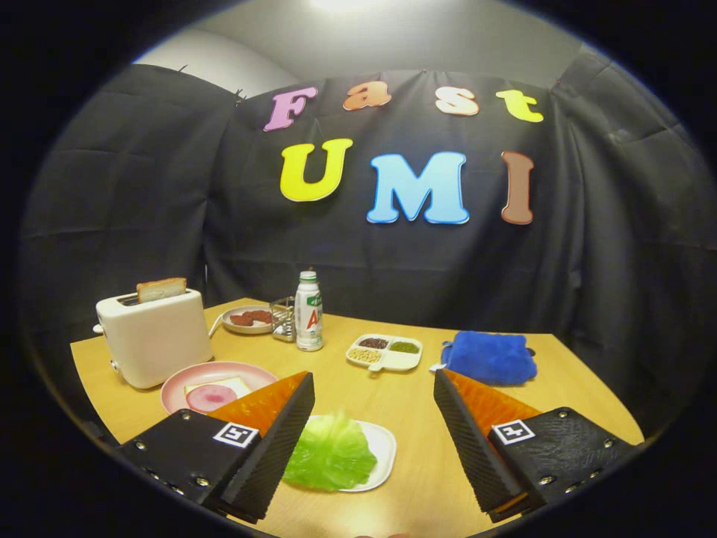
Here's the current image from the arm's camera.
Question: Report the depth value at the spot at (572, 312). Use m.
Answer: about 0.488 metres

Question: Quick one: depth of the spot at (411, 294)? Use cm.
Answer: about 65.7 centimetres

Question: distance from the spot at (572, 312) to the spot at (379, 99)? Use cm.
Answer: about 94.5 centimetres

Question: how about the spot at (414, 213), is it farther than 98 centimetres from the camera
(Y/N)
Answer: N

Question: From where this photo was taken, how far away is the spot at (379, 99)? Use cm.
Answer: about 55.1 centimetres

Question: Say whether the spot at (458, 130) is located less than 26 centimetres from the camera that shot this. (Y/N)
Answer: N

